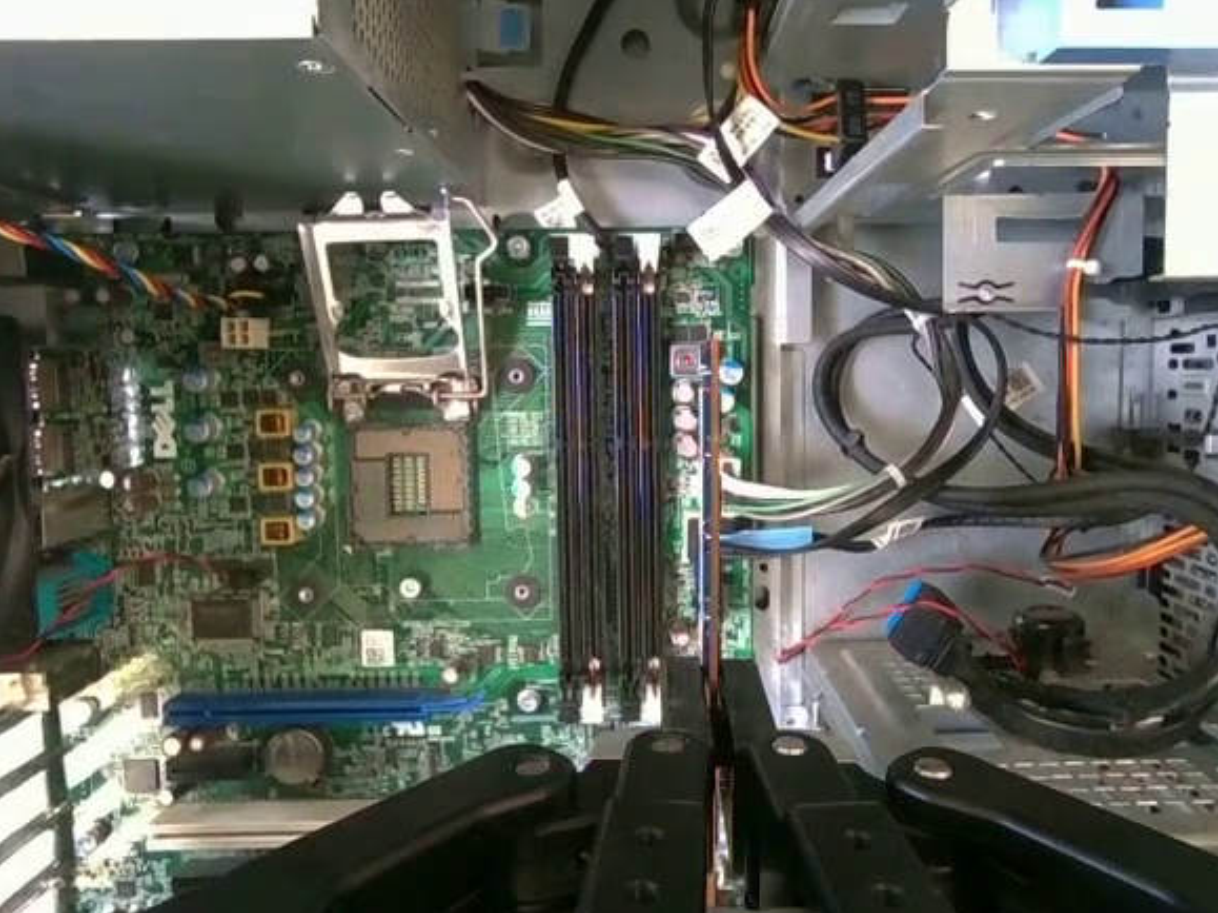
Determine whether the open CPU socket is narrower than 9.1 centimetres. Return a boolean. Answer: true
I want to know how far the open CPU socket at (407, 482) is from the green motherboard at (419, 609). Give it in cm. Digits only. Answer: 4
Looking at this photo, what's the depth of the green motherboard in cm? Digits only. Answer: 29
